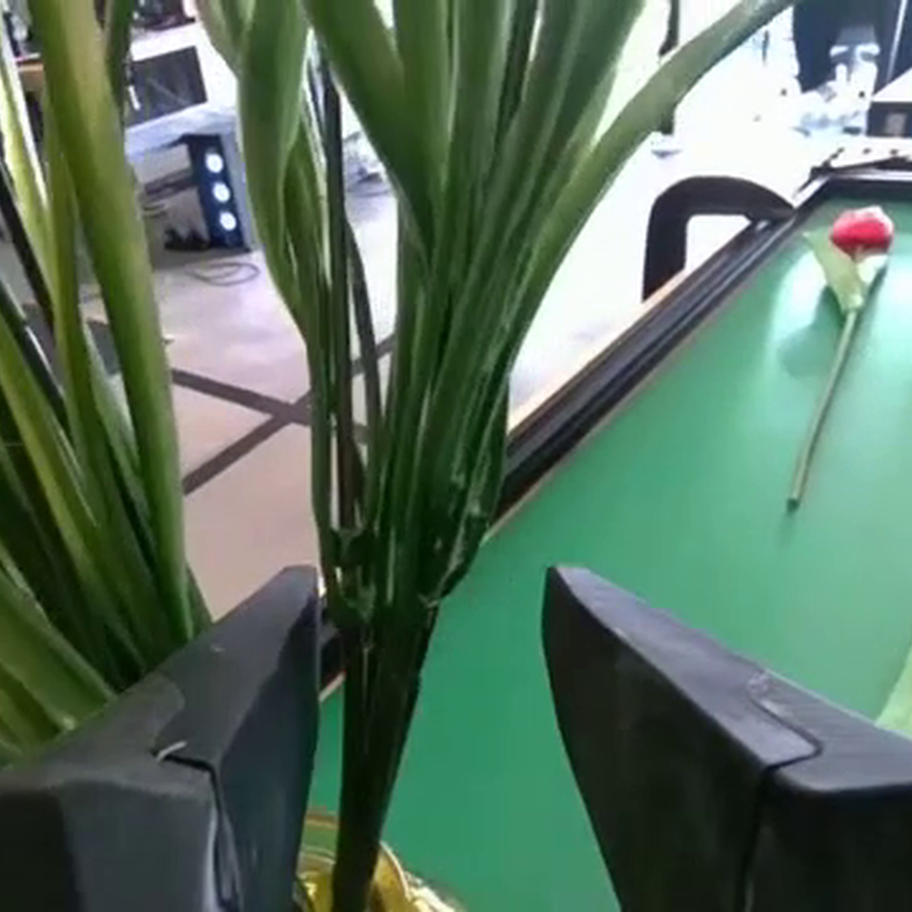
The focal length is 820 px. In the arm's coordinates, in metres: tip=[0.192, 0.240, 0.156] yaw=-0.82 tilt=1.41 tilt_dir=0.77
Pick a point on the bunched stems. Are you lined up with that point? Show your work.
Bunched stems: at (386, 558)
Where the gripper would land if lowered vertically: (431, 607)
Offset right in the image ≈ -0.004 m
Offset up in the image ≈ -0.004 m
Image right, in the arm's axes = (cos(yaw), sin(yaw)) = (cos(-0.82), sin(-0.82)) = (0.682, -0.731)
Image up, in the arm's axes = (-sin(yaw), cos(yaw)) = (0.731, 0.682)
Move = offset right × image right + offset up × image up = -0.004 × (0.682, -0.731) + (-0.004) × (0.731, 0.682) = (-0.006, 0.000) m
Goal = tip + move = (0.192, 0.240) + (-0.006, 0.000) = (0.186, 0.240) m
Length of the move = √((-0.006)² + 0.000²) = 0.006 m
Lined up (within 0.02 m)? 0.006 < 0.02, so yes
